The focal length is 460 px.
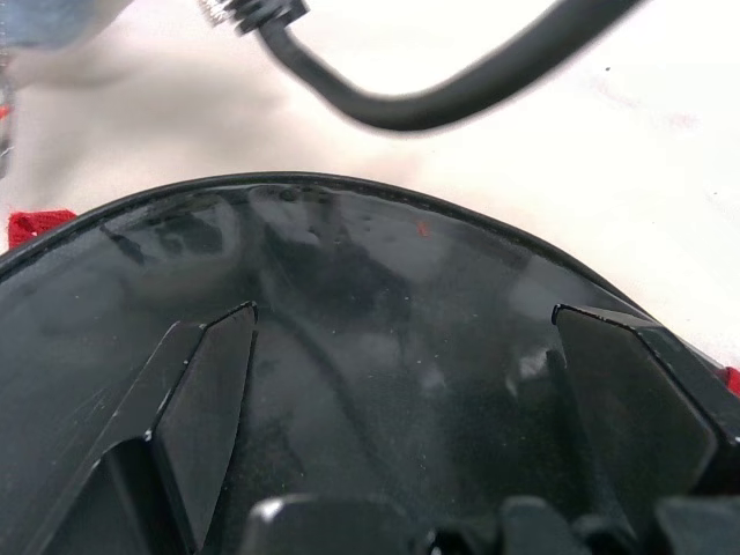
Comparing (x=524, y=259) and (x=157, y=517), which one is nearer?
(x=157, y=517)

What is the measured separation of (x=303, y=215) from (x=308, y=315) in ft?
0.115

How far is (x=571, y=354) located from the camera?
0.094 m

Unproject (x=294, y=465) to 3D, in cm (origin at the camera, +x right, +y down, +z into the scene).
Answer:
(-1.5, 3.7, 9.0)

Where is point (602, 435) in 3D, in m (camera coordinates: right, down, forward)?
(0.042, 0.028, 0.081)

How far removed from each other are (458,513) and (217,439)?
4.6cm

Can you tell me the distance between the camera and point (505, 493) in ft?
0.294

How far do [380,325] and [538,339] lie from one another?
3.9 centimetres

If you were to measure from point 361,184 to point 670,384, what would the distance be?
0.099 m

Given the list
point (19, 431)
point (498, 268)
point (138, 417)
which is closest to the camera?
point (138, 417)

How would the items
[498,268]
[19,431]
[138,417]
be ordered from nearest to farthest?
[138,417] → [19,431] → [498,268]

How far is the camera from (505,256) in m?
0.133

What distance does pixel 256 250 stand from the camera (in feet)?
0.419

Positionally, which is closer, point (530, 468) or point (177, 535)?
point (177, 535)

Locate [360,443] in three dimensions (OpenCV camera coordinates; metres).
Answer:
(-0.002, 0.035, 0.096)

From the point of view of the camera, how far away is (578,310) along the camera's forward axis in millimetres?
95

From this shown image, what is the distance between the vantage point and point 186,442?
2.60 inches

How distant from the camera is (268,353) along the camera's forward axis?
107 millimetres

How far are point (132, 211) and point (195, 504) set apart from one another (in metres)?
0.091

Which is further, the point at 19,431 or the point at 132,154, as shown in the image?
the point at 132,154

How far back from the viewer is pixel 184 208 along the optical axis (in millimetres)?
133

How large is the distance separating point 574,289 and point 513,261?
1.8cm

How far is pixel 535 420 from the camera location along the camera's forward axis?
0.099 meters
